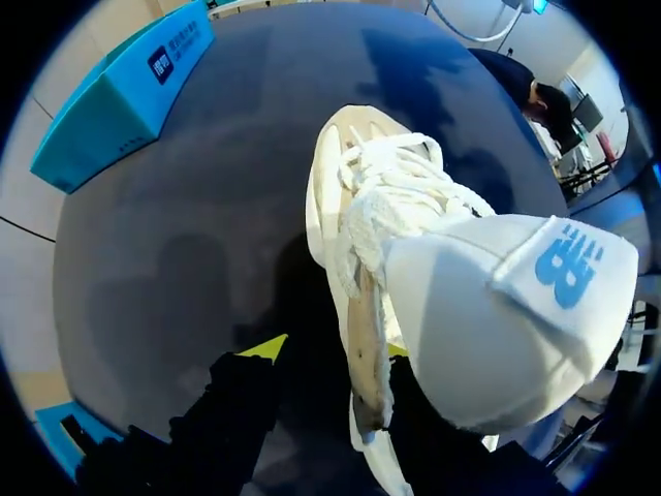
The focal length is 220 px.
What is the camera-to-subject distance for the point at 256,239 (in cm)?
17.2

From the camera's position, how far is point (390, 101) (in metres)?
0.211

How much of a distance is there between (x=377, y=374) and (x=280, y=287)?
0.109 metres

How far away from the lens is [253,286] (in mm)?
164

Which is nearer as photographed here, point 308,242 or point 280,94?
point 308,242

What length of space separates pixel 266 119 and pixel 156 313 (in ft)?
0.748

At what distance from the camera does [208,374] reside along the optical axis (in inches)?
5.76

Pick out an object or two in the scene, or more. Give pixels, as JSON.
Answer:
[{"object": "tongue", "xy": [515, 300]}]

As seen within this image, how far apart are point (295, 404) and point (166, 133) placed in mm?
339

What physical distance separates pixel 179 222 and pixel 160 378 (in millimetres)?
158

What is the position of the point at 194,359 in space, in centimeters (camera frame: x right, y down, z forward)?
(-11.6, 9.2, 14.8)

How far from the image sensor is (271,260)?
0.169 m

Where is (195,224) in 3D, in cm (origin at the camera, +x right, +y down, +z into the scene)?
(-12.1, -2.6, 17.2)

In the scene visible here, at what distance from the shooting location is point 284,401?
0.146 m

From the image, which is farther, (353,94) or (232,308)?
(353,94)

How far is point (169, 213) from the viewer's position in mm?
174

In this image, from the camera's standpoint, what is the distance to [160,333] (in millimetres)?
150
